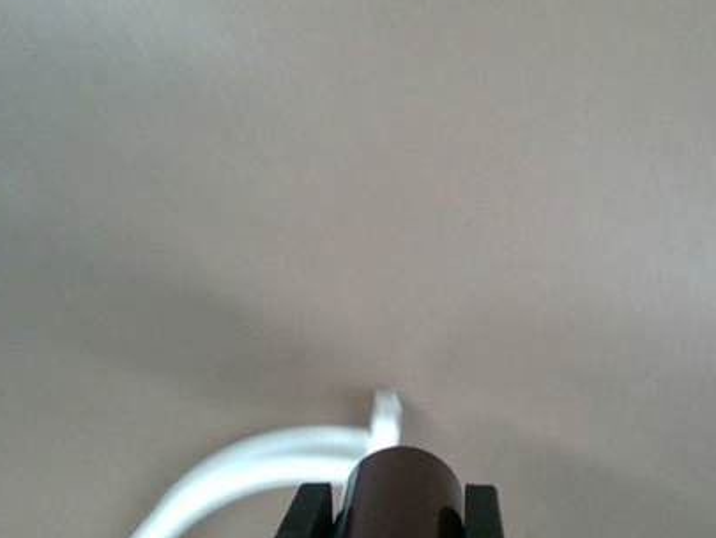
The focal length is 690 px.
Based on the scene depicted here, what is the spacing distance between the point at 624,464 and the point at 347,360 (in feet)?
0.375

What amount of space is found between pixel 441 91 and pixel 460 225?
0.048 meters

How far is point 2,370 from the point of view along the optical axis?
269 mm

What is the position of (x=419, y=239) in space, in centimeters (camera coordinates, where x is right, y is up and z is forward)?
(2.3, 1.0, 24.9)

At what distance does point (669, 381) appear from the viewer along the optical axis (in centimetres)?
24.7

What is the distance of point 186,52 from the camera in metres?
0.248

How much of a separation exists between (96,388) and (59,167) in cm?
8.2

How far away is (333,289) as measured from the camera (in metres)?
0.254

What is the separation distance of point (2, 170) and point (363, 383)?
14.9 centimetres

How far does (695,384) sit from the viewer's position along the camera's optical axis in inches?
9.67

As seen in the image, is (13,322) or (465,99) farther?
(13,322)

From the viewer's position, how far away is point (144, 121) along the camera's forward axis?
0.829ft

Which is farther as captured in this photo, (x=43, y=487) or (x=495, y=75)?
(x=43, y=487)

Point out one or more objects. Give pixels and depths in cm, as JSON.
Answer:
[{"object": "capacitor", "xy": [398, 530], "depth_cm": 13.2}]

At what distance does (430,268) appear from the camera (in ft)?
0.819

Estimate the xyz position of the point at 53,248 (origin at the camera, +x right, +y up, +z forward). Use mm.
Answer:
(-109, 7, 262)

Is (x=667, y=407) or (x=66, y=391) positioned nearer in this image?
(x=667, y=407)

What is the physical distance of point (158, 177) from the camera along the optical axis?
0.836 feet
